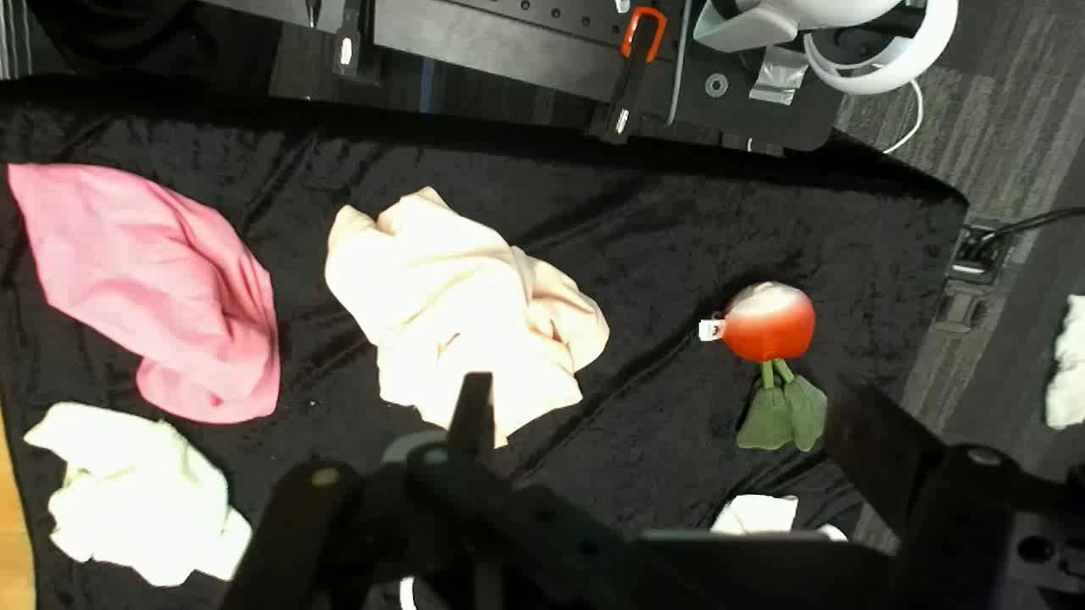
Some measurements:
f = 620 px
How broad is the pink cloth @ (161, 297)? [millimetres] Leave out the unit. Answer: 135
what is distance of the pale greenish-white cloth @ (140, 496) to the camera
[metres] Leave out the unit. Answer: 0.614
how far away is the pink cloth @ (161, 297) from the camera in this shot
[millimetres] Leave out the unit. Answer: 519
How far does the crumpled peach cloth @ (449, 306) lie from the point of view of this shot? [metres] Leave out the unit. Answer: 0.537
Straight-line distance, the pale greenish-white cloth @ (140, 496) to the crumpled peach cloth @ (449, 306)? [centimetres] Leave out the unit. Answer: 37.6
